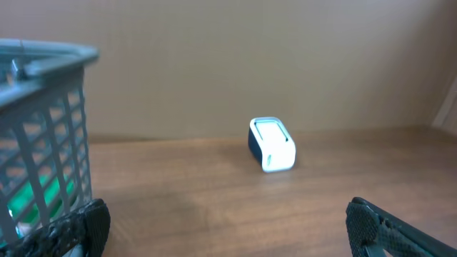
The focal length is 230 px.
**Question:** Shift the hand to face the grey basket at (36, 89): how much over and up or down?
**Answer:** Roughly 5.6 in left and 0.9 in up.

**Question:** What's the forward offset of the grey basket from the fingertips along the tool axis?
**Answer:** It's 3.6 in.

